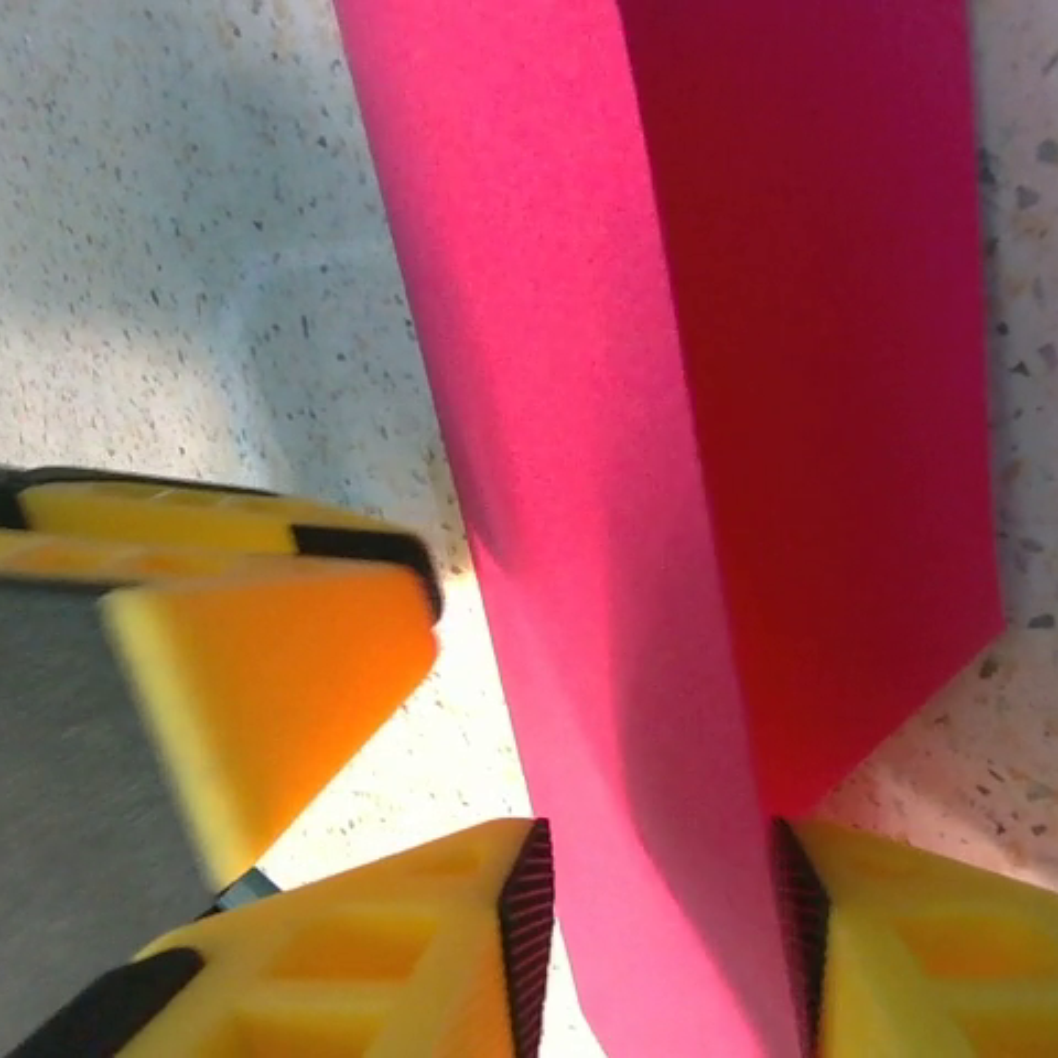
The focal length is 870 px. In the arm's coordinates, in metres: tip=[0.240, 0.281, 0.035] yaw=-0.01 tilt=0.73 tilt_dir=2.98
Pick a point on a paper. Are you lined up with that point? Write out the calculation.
Paper: pixel (580, 441)
Going straight down, the gripper lands at: (803, 741)
Offset right in the picture: about -0.008 m
Offset up in the picture: about 0.045 m
Picture right, in the arm's axes = (cos(yaw), sin(yaw)) = (cos(-0.01), sin(-0.01)) = (1.000, -0.010)
Picture up, in the arm's axes = (-sin(yaw), cos(yaw)) = (0.010, 1.000)
Move = offset right * picture right + offset up * picture up = -0.008 * (1.000, -0.010) + 0.045 * (0.010, 1.000) = (-0.008, 0.045) m
Goal = tip + move = (0.240, 0.281) + (-0.008, 0.045) = (0.232, 0.326) m
Distance to move = sqrt((-0.008)^2 + 0.045^2) = 0.046 m
Lined up (within 0.02 m)? 0.046 >= 0.02, so no
